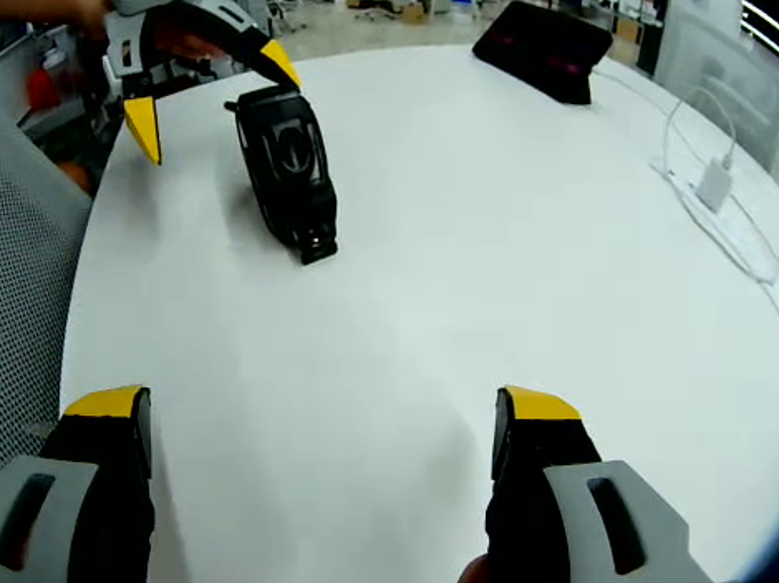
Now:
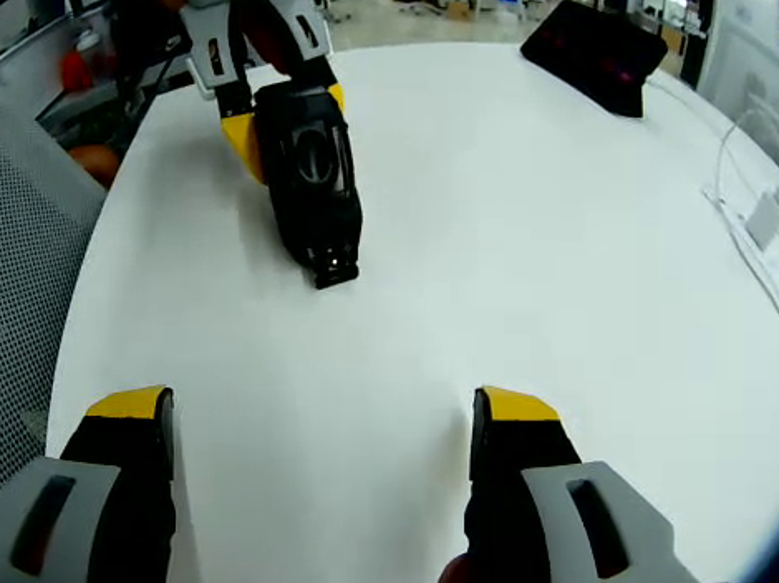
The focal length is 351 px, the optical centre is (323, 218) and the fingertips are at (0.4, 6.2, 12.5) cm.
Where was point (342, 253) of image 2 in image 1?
[322, 232]
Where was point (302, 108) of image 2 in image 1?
[278, 110]
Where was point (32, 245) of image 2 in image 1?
[26, 254]
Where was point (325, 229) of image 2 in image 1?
[305, 212]
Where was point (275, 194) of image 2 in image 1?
[258, 185]
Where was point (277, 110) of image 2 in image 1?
[257, 112]
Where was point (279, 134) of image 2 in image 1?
[261, 133]
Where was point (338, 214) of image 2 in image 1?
[317, 198]
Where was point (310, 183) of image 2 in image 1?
[292, 172]
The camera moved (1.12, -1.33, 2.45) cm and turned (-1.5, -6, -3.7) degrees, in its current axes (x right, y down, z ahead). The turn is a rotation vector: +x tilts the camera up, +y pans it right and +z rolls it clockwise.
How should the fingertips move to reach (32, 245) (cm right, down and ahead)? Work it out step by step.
Match in image 1: (26, 254)
Lens distortion: large, but it has little effect on this depth
With the camera's turn undone = (26, 254) rotated by (1.5, 6, 3.7) degrees = (83, 226)
Parallax in x = 83 - 32 = 51 px
Pixels from centre = 83 - 323 = -240 px
Depth = (focal length * move right - pixels from centre * move ahead) / parallax = (351 * 1.12 - (-240) * 2.45) / 51 = (393.12 - (-588)) / 51 = 981.12 / 51 = 19.2 cm
Right of the camera ~ -21.5 cm
Down from the camera ~ 2.0 cm
Offset = (right, down, depth) - fingertips = (-21.5, 2.0, 19.2) - (0.4, 6.2, 12.5) = (-21.9, -4.2, 6.7) cm
Between the fingers? no
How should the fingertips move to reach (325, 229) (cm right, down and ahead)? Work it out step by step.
Match in image 1: (305, 212)
Lens distortion: small
With the camera's turn undone = (305, 212) rotated by (1.5, 6, 3.7) degrees = (342, 203)
Parallax in y = 203 - 229 = -26 px
Pixels from centre = 203 - 218 = -15 px
Depth = (focal length * move down - pixels from centre * move ahead) / parallax = (351 * (-1.33) - (-15) * 2.45) / (-26) = (-466.83 - (-36.75)) / (-26) = -430.08 / (-26) = 16.5 cm
Right of the camera = (x - centre x) * depth / focal length = (325 - 323) * 16.5 / 351 = 0.1 cm
Down from the camera = (y - centre y) * depth / focal length = (229 - 218) * 16.5 / 351 = 0.5 cm
Offset = (right, down, depth) - fingertips = (0.1, 0.5, 16.5) - (0.4, 6.2, 12.5) = (-0.3, -5.7, 4.0) cm
Between the fingers? no
